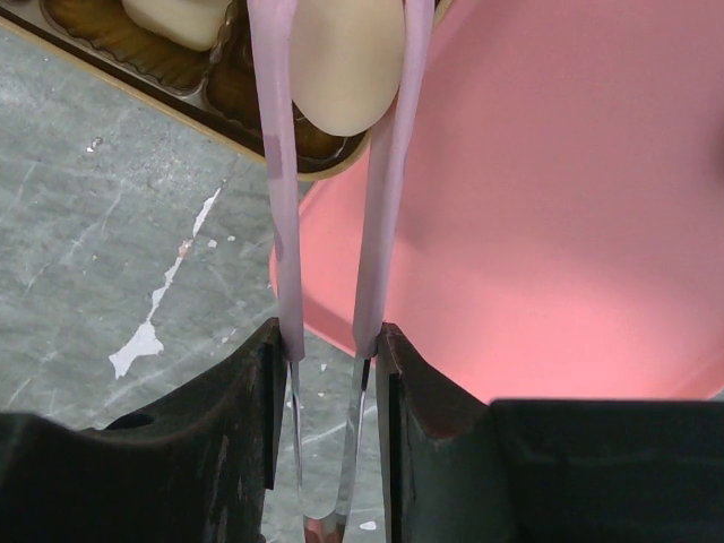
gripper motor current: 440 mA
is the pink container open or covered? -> It's open, with no lid visible over it.
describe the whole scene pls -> A gripper with dark jaws is working a pair of tongs with pale pinkish-purple arms over a brown compartmented tray. A smooth cream oval piece sits between the arms and another pale piece is in the tray. A pink container takes up the right side, all on a scuffed grey surface.
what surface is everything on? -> scratched, chipped grey surface
What's the camera depth reading for the point at <94, 515>? Round it. Answer in a sentence. -> It's roughly 0.05 m from the lens.
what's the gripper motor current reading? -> The gripper motor current reads 440 mA.
I'm checking: the point at <101, 365> further than 0.4 m from the camera? -> no
